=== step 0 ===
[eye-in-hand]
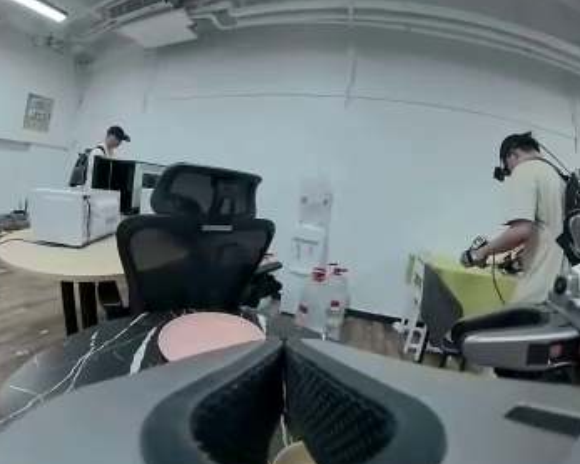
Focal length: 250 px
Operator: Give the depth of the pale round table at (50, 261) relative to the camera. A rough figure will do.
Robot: Looks like 0.8 m.
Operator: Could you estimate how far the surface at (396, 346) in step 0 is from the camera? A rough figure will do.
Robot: About 1.9 m.
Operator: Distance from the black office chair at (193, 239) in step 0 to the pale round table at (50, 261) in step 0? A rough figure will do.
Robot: 0.7 m or so.
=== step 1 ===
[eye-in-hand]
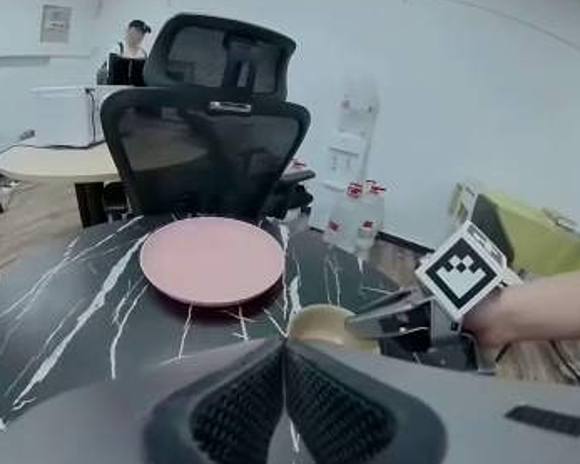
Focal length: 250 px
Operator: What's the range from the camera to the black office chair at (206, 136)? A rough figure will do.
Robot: The camera is 0.5 m from the black office chair at (206, 136).
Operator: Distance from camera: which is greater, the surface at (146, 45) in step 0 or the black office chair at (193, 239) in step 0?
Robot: The surface at (146, 45) in step 0 is further away.
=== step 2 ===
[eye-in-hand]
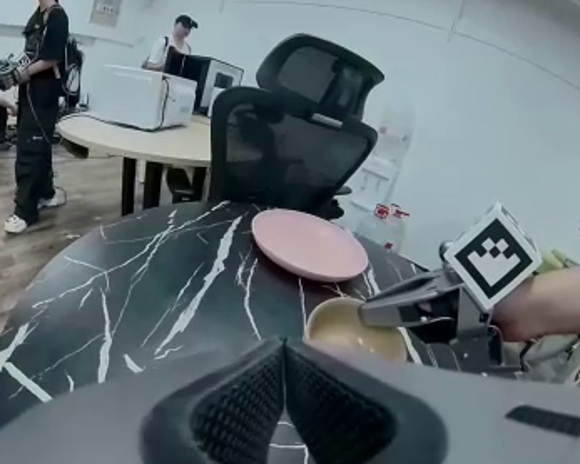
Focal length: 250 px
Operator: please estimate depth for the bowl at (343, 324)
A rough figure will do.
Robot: About 0.3 m.
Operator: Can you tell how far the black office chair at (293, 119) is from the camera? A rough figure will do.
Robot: 0.6 m, roughly.
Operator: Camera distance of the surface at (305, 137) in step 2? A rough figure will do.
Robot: Maybe 0.6 m.
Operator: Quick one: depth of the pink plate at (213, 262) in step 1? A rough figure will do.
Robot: Roughly 0.4 m.
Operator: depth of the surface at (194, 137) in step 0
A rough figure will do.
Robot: Depth: 2.6 m.
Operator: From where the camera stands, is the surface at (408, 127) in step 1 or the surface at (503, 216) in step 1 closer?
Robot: It looks like the surface at (503, 216) in step 1 is nearer.
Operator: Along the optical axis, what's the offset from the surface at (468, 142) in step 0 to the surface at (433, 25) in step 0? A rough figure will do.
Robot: Estimated -0.4 m.
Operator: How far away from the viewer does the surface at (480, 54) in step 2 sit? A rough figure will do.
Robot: I'd estimate 1.5 m.
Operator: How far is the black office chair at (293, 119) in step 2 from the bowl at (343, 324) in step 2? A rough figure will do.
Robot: About 0.5 m apart.
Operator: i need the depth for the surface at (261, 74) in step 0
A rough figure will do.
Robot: It's roughly 2.4 m from the lens.
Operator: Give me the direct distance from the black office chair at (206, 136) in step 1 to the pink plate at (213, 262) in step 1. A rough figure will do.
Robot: Roughly 0.3 m in a straight line.
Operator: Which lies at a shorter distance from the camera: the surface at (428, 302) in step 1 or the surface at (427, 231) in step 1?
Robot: The surface at (428, 302) in step 1 is closer to the camera.
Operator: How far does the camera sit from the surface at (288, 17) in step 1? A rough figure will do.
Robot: Its depth is about 1.8 m.
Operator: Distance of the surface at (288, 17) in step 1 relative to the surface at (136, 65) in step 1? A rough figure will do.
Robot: That's roughly 1.4 m.
